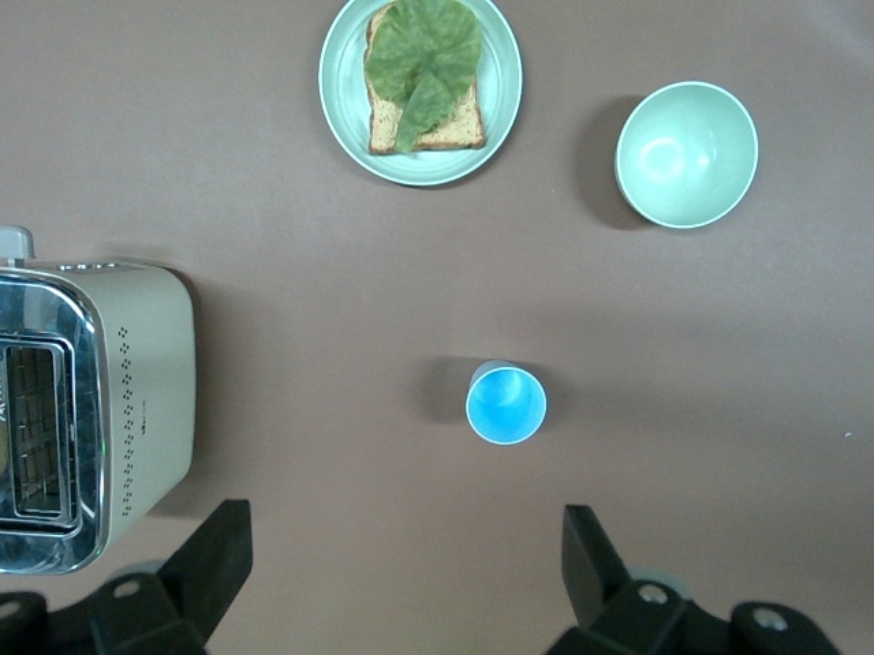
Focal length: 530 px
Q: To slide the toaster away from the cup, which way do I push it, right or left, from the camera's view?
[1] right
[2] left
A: 2
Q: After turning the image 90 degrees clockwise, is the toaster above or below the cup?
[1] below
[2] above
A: 2
